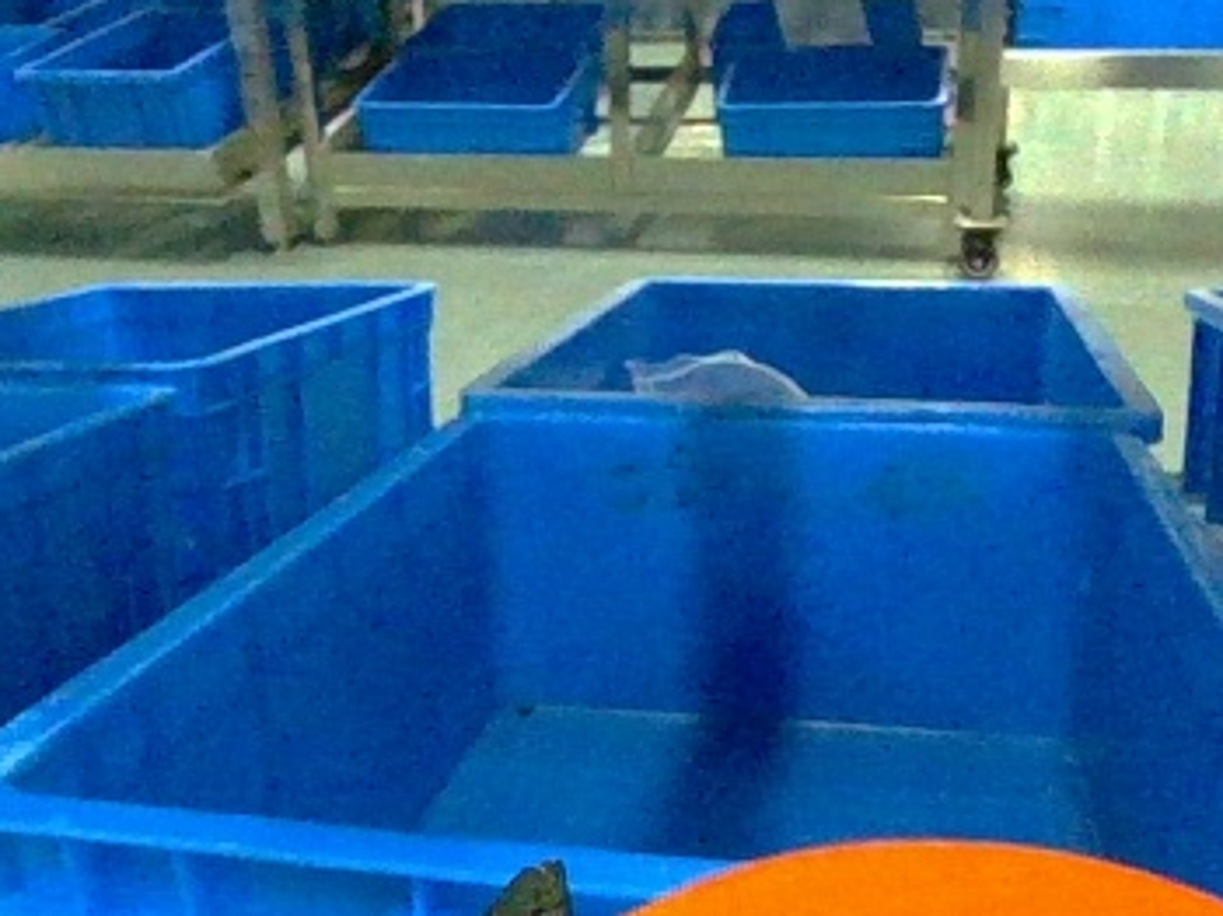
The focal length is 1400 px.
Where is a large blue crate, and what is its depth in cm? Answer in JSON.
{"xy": [871, 347], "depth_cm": 108.7}
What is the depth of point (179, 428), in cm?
76.4
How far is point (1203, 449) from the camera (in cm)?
106.2
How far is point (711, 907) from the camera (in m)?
0.08
